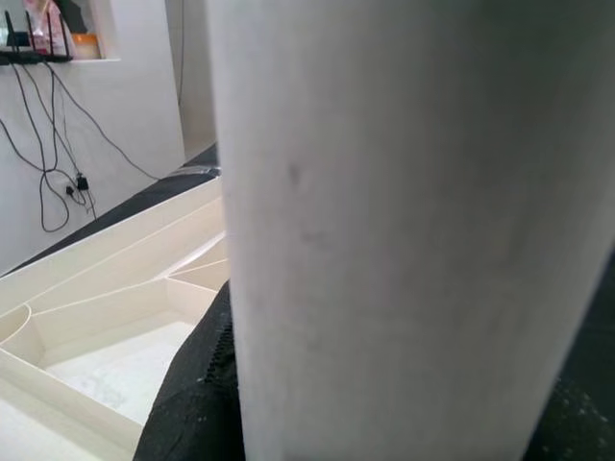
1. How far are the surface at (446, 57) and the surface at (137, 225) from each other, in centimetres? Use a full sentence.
The vector from the surface at (446, 57) to the surface at (137, 225) has a length of 36.4 centimetres.
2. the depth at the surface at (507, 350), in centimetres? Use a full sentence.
The surface at (507, 350) sits 5.5 centimetres from the camera.
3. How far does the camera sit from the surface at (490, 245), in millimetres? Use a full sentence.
The distance from the camera to the surface at (490, 245) is 46 millimetres.
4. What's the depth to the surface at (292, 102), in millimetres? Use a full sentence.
The camera is separated from the surface at (292, 102) by 43 millimetres.
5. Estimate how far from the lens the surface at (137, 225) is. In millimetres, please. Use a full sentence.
The distance between the lens and the surface at (137, 225) is 358 millimetres.
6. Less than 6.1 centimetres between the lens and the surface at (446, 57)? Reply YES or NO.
YES
